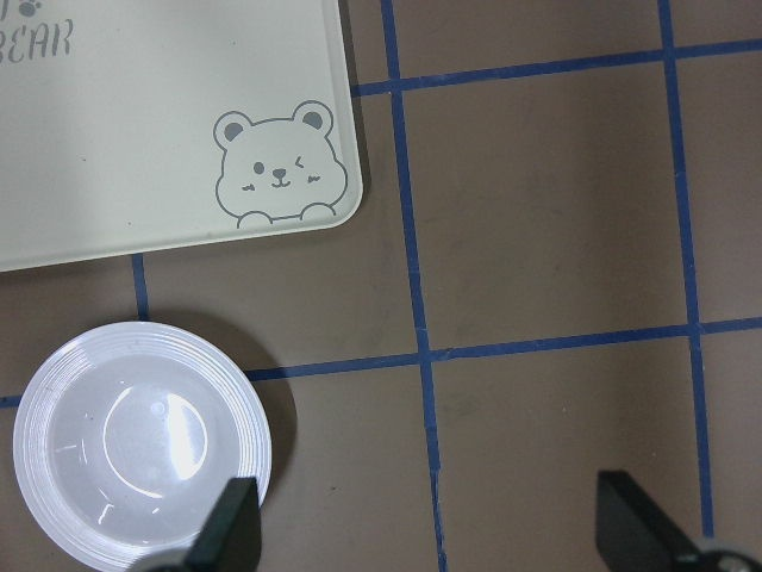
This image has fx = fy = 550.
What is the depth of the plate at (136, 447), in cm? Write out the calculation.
Physical size ≈ 22.0 cm
Opposite edges: (13, 446), (270, 446)
Size in the image = 270 − 13 = 257 px
Distance from the camera = focal length × physical size / size in the image = 550 × 22.0 / 257 = 47.1 cm
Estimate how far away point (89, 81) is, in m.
0.478
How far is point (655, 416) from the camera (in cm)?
49.3
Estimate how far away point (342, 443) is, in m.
0.501
